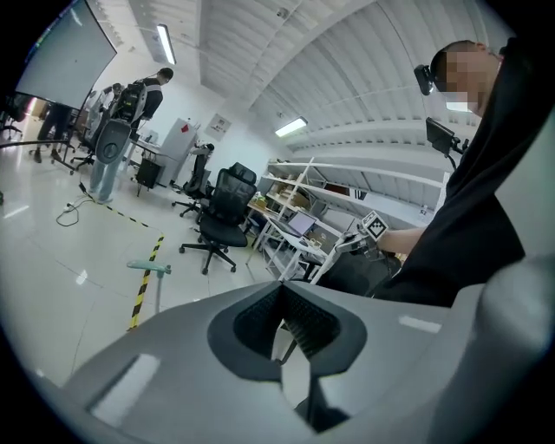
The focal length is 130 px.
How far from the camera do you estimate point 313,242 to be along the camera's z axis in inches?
55.87

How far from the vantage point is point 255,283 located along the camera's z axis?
149.7 cm

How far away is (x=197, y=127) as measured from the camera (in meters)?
2.55

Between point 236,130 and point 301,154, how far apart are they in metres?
2.04

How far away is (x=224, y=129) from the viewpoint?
9.443 feet

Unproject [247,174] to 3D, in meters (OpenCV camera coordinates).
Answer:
(-0.402, -0.570, 1.582)

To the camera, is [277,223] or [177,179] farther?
[177,179]

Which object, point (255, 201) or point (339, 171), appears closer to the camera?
point (339, 171)

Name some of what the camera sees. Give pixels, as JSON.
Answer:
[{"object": "dustpan handle", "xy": [147, 265]}]

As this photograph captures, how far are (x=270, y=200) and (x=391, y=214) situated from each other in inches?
101.15

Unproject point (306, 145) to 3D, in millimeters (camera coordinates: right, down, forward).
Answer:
(845, -2319, 3707)

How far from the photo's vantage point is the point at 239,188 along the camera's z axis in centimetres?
156.8

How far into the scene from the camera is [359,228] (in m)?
0.44

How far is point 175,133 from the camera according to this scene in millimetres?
2081

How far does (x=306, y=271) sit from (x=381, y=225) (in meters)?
0.83

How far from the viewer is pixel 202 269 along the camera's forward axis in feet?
3.93

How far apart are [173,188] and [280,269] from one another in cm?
313.8

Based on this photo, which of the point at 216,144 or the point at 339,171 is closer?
the point at 339,171
